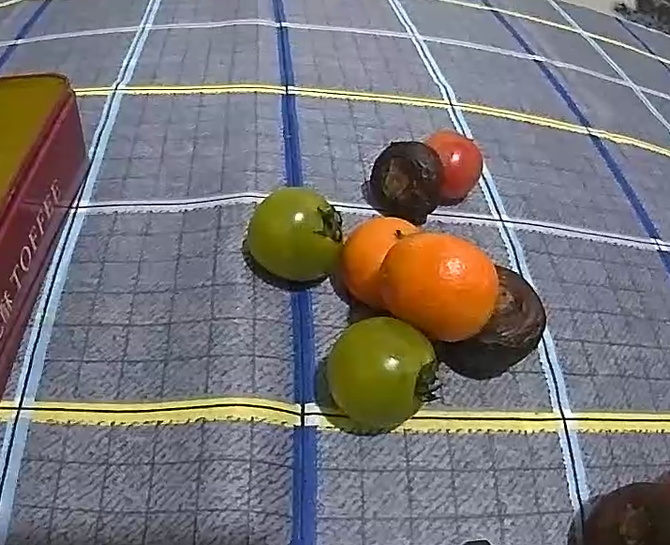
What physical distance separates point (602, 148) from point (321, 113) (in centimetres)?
19.1

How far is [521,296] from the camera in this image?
0.680 ft

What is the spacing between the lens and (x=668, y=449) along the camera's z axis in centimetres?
20.7

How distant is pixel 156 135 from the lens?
297 millimetres

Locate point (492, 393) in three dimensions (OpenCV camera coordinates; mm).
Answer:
(61, 43, 211)

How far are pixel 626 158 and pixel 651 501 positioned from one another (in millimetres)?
262

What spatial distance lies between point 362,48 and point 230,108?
0.433 ft

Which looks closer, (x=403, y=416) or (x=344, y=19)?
(x=403, y=416)

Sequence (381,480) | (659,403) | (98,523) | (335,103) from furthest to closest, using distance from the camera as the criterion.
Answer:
(335,103) → (659,403) → (381,480) → (98,523)

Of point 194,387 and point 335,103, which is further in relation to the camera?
point 335,103

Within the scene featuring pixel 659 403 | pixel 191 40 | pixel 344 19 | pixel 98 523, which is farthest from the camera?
pixel 344 19

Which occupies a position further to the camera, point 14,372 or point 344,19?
point 344,19

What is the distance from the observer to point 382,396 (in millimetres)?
174

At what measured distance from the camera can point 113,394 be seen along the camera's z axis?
187 mm

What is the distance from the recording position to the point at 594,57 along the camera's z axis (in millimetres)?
482

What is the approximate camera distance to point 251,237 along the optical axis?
0.731 ft

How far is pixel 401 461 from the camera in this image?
0.614ft

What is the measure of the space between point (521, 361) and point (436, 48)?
28.3cm

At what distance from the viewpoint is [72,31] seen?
393mm

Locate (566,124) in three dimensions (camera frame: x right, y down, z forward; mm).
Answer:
(163, -106, 370)

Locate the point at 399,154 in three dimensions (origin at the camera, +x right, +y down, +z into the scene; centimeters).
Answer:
(3.0, -5.3, 25.7)

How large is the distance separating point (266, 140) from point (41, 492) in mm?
209

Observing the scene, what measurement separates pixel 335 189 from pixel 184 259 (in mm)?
85
